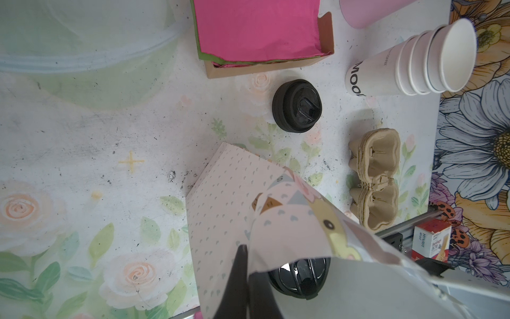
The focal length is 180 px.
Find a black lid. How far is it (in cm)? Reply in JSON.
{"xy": [296, 100], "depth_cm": 30.9}
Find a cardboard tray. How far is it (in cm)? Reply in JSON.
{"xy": [215, 72], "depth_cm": 26.0}
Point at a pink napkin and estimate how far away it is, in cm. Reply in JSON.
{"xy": [247, 30], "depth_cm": 25.7}
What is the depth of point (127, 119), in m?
0.257
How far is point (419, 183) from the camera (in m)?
0.553
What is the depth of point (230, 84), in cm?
30.2
